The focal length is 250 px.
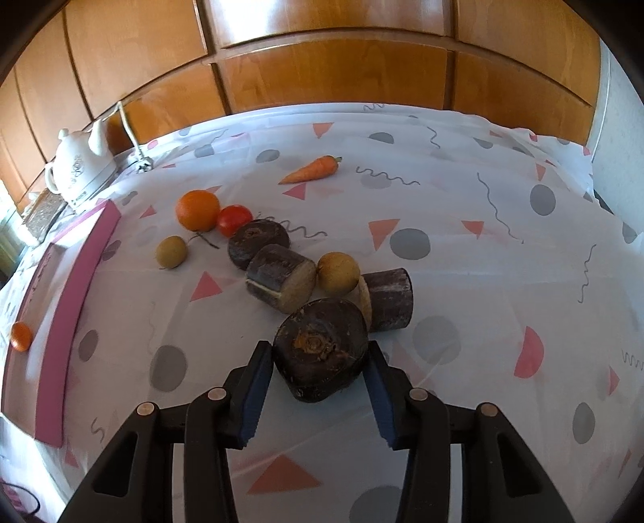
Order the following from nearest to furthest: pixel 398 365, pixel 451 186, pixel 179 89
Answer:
1. pixel 398 365
2. pixel 451 186
3. pixel 179 89

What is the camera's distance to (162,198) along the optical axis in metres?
0.252

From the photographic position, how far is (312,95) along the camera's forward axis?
1.059ft

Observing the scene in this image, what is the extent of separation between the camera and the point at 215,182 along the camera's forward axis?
253mm

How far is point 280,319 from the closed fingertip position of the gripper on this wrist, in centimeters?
3.1

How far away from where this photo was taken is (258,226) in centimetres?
16.8

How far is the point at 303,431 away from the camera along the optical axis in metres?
0.104

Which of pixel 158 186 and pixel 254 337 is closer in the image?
pixel 254 337

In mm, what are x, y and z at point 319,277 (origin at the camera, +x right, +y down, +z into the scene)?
(2, -2, 140)

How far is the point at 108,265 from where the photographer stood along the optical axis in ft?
0.637

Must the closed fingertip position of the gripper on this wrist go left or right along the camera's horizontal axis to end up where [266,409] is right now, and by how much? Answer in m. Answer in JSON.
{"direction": "left", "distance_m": 0.027}

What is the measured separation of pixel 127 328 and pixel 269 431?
5.35 inches

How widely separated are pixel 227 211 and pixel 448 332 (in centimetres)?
18.0

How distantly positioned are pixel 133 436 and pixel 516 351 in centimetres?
18.9

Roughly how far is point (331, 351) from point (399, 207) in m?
0.148

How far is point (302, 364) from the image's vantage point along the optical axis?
0.325 feet

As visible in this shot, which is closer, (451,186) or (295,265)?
(295,265)

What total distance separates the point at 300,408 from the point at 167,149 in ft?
1.643

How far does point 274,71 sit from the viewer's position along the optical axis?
0.948 ft

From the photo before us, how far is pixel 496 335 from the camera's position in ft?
0.393

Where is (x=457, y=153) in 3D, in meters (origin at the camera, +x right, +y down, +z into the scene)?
(0.165, -0.149, 0.227)

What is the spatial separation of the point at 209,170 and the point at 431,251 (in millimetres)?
271

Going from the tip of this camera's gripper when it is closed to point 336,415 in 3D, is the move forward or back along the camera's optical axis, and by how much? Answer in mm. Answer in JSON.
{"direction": "back", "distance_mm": 21}

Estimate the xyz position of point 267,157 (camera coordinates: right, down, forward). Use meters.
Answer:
(-0.058, -0.146, 0.265)

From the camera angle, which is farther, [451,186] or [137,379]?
[451,186]

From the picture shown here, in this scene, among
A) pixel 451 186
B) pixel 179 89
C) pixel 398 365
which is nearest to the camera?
pixel 398 365

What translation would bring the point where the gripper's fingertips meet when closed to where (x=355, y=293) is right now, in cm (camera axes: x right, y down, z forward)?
(2.1, -2.9, 1.1)
